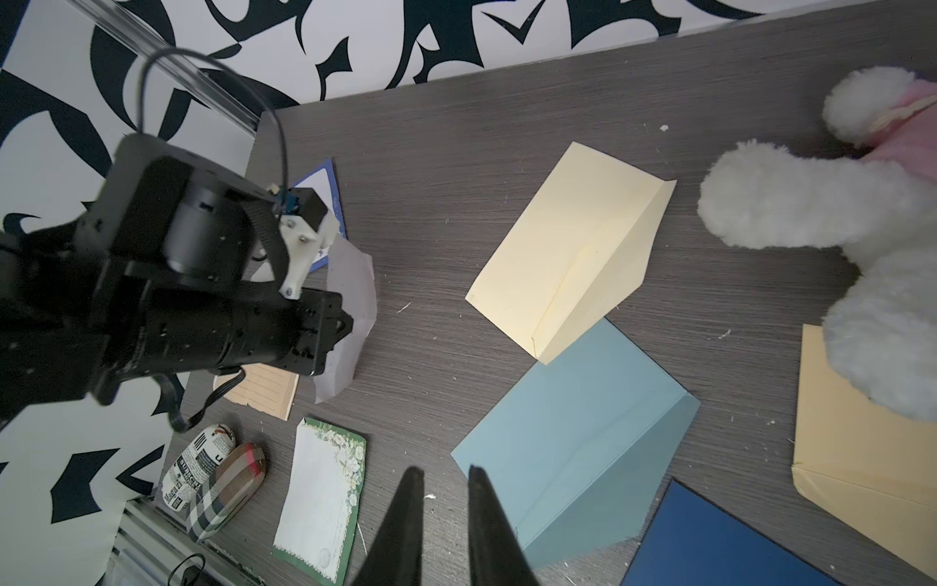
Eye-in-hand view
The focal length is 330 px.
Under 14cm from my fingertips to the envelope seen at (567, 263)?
No.
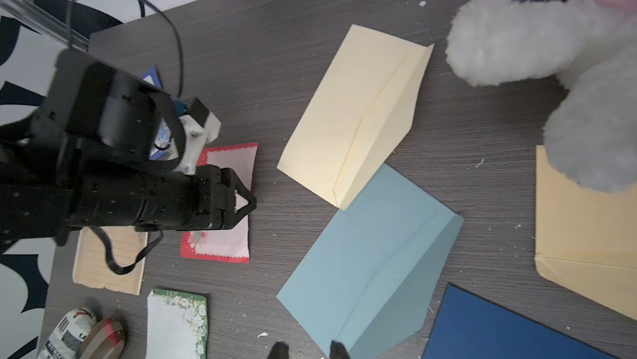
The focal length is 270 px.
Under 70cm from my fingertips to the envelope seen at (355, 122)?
Yes.
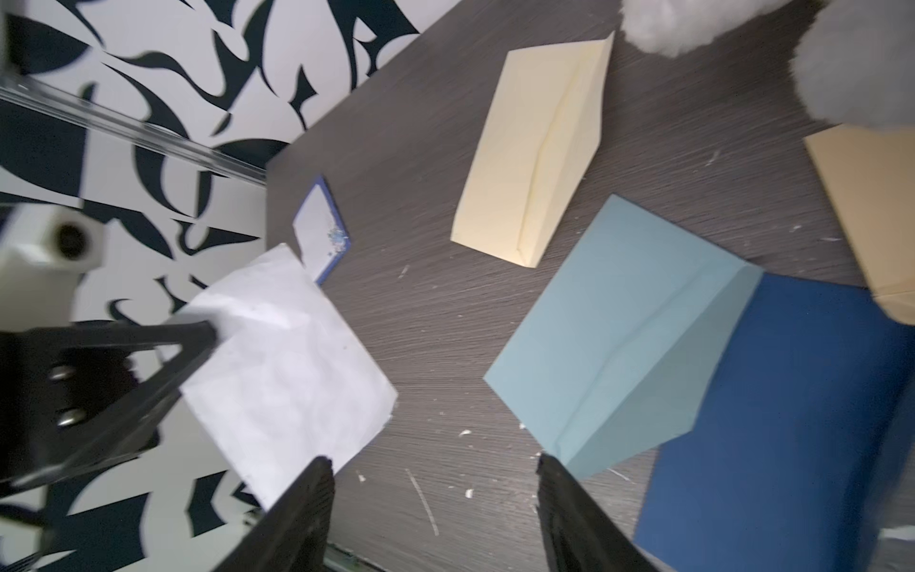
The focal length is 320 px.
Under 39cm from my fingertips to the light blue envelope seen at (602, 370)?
Yes.
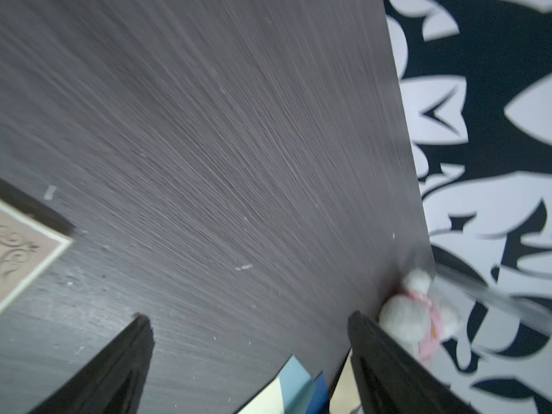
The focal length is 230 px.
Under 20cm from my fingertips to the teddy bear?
No.
